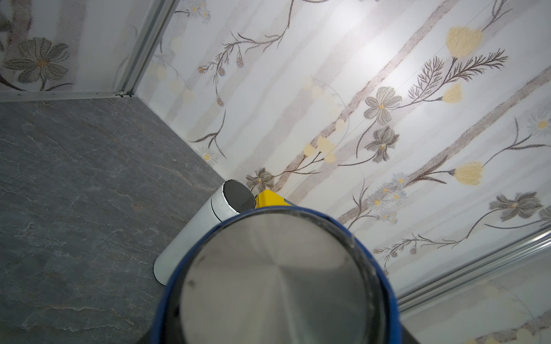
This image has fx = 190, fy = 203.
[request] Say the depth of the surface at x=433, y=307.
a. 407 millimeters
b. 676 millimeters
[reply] b
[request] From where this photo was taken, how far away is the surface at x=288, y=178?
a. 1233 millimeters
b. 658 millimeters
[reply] b
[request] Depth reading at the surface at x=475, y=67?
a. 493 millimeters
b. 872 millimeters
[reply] a
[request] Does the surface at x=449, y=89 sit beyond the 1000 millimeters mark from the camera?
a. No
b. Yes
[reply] a
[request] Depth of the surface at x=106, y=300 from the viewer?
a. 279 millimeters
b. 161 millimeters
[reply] a
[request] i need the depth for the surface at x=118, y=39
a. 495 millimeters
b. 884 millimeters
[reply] a
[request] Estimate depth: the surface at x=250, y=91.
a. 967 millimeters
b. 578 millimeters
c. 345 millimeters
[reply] b
